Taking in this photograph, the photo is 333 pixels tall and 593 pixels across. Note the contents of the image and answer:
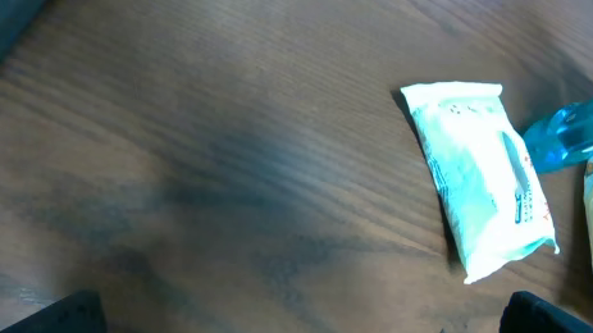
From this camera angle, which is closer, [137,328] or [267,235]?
[137,328]

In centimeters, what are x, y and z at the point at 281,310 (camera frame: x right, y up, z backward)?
(-0.7, -6.9, -20.0)

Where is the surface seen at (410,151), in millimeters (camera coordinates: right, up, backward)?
(72, 9, -263)

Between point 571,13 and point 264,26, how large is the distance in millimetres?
327

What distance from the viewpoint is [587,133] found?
256mm

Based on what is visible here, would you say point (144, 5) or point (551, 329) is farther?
point (144, 5)

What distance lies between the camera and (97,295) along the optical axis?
17.1cm

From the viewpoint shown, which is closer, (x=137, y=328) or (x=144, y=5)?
(x=137, y=328)

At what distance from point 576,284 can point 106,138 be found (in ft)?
1.008

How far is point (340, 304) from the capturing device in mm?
212

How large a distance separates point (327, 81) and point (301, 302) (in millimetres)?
132

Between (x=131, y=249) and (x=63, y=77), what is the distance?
0.289ft

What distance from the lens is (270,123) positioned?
0.232 meters

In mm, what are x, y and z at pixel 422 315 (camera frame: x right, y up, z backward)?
(69, -82, -228)

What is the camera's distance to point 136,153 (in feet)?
0.650

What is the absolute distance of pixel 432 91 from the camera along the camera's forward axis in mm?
264

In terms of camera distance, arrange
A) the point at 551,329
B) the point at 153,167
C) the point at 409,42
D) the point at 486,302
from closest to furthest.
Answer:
the point at 551,329 → the point at 153,167 → the point at 486,302 → the point at 409,42

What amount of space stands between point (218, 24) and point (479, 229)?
0.189 metres

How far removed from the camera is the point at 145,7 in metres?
0.226

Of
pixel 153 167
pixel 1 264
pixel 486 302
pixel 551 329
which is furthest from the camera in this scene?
pixel 486 302

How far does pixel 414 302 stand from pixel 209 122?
0.149 meters

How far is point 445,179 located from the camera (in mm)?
248

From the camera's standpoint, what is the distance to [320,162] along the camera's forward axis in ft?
0.775
